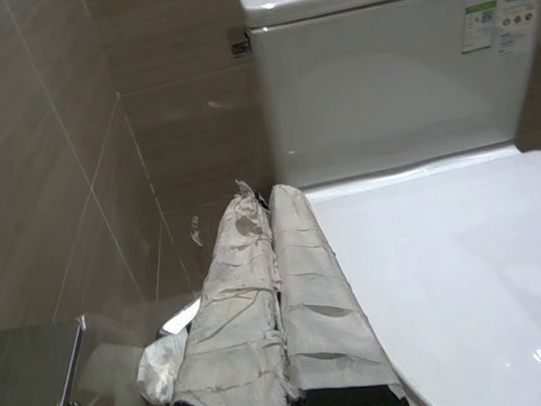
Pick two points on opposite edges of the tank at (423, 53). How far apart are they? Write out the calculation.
Physical size: about 40.4 cm
Endpoints: (260, 89), (538, 28)
Size in pixels = sqrt((538 - 260)^2 + (89 - 28)^2) = 285 px
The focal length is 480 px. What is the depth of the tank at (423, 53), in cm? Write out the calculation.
Depth = focal length * physical size / size in pixels = 480 * 40.4 / 285 = 68.0 cm
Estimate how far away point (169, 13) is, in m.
0.867
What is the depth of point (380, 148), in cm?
78.4
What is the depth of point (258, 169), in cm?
109.7
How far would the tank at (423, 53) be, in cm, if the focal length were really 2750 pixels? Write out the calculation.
Depth = focal length * physical size / size in pixels = 2750 * 40.4 / 285 = 389.8 cm
